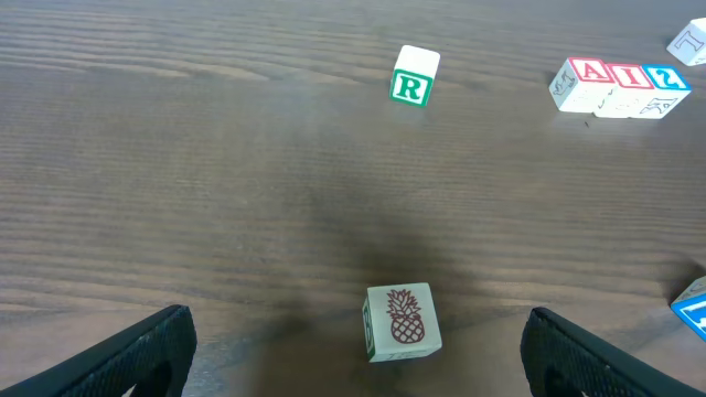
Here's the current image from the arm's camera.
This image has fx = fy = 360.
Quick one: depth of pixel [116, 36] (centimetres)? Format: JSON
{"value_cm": 29.6}
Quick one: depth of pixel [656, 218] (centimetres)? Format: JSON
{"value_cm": 23.9}
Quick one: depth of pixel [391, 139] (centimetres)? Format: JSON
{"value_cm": 25.7}
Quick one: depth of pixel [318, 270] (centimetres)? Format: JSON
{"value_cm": 20.1}
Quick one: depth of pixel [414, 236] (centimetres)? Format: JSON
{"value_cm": 21.7}
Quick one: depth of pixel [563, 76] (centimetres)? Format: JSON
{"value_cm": 28.5}
